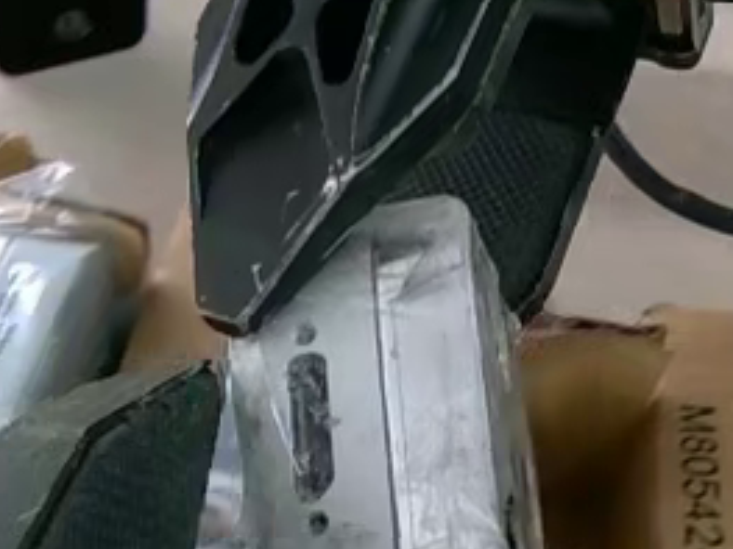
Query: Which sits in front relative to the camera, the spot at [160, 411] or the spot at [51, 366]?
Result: the spot at [160, 411]
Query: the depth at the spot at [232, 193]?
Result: ~0.105 metres
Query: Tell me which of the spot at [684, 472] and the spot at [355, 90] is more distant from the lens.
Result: the spot at [684, 472]
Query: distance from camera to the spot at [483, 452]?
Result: ~0.094 metres
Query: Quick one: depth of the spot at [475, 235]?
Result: ~0.103 metres
